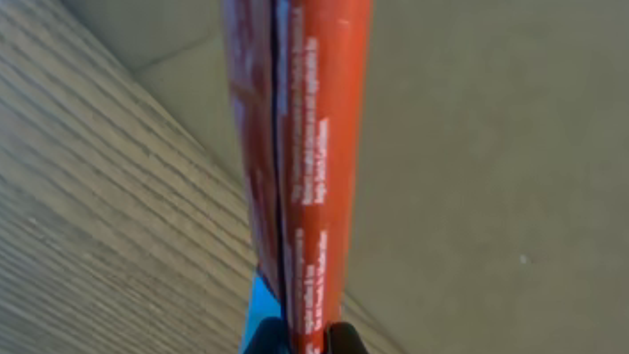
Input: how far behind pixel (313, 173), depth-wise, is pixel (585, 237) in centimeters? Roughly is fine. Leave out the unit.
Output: 22
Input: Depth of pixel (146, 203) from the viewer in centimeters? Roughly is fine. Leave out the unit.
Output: 25
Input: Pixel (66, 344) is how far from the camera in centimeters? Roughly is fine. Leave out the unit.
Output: 21
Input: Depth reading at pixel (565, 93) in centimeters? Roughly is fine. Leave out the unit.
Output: 23
